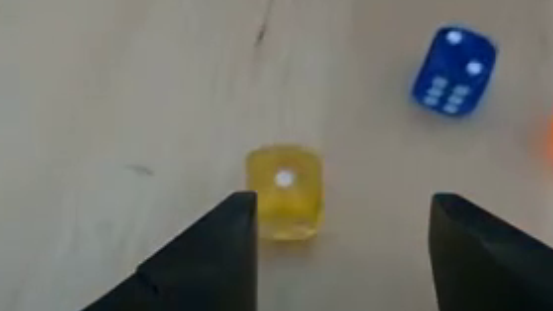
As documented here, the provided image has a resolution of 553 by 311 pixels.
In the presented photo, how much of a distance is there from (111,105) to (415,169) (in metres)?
0.068

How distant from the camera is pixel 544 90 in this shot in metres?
0.149

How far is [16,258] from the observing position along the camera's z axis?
0.128 m

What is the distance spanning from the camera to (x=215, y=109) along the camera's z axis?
143 mm

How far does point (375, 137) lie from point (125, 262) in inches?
2.31

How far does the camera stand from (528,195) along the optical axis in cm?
13.7

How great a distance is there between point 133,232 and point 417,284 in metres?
0.057

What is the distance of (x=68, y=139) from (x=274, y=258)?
51 millimetres

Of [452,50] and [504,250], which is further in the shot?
[452,50]

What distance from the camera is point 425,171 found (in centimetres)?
13.8

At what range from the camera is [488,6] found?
0.523 feet

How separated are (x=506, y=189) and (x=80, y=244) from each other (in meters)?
0.089

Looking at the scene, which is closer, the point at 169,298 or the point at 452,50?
the point at 169,298

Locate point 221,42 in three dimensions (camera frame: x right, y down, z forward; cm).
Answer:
(-1.3, -2.7, 15.1)

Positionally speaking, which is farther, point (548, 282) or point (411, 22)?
point (411, 22)

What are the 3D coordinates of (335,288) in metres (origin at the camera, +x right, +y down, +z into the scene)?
(0.012, 0.026, 0.127)

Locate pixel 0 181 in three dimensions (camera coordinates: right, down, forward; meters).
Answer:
(-0.057, 0.005, 0.134)

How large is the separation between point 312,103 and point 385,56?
0.022 m

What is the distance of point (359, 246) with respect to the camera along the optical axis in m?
0.131

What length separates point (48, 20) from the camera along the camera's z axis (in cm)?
15.2

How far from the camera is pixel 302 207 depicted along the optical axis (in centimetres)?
12.4
